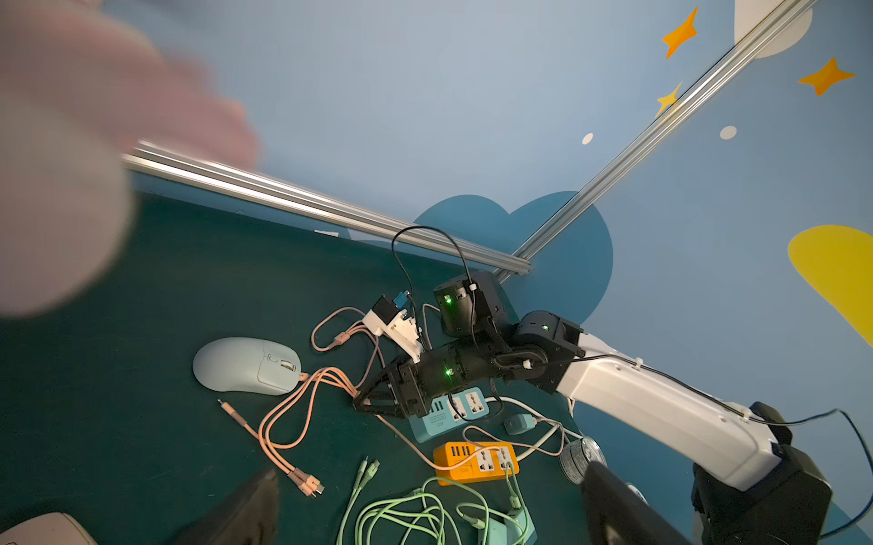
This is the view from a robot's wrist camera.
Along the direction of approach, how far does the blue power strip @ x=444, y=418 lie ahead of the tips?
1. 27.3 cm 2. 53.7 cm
1. 27.3 cm

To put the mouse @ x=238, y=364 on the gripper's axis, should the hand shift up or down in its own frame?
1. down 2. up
1. down

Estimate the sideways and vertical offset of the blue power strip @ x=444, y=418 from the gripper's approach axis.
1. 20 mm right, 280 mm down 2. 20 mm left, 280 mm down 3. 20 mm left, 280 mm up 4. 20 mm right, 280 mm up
1. 20 mm right, 280 mm down

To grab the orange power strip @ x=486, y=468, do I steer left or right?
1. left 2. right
2. right

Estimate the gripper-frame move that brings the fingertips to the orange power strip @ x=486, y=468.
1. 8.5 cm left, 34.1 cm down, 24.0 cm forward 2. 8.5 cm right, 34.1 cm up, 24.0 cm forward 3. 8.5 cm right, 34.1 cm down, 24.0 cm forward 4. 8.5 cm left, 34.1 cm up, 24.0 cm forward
3. 8.5 cm right, 34.1 cm down, 24.0 cm forward

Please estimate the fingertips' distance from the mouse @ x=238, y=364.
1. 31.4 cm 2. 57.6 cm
1. 31.4 cm

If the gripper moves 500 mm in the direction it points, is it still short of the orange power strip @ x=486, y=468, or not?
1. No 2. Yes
1. No

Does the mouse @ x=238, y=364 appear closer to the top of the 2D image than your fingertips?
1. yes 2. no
1. yes

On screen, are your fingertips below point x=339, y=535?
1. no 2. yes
1. no

